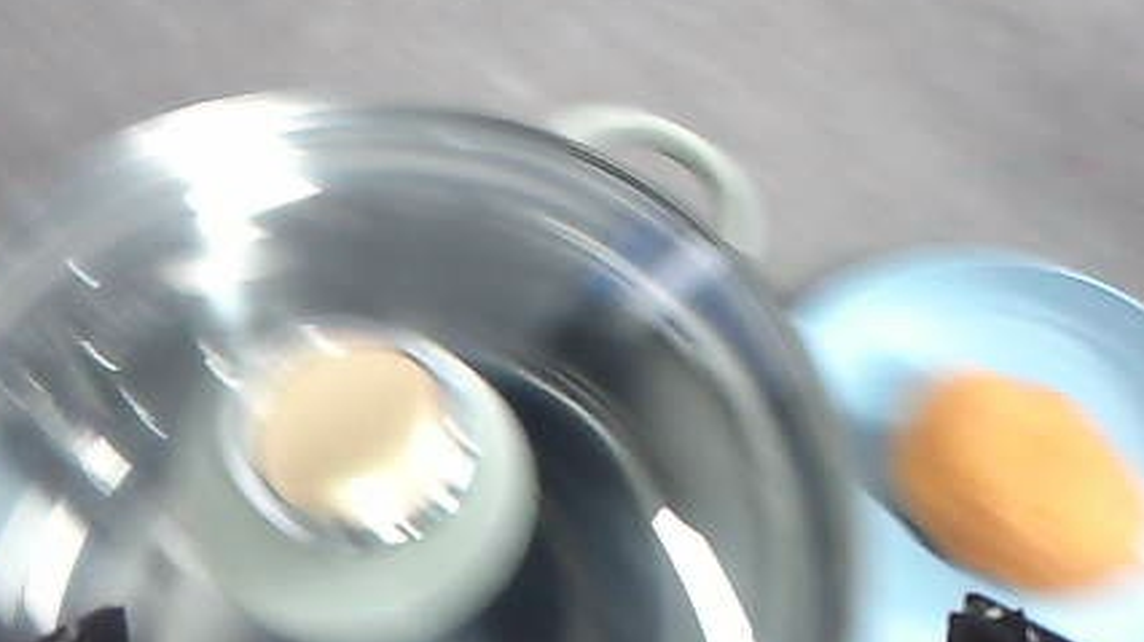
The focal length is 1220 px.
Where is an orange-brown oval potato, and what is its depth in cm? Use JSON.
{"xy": [1011, 479], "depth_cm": 41.5}
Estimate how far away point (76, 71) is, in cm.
48.6
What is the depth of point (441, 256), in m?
0.345
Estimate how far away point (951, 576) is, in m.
0.438
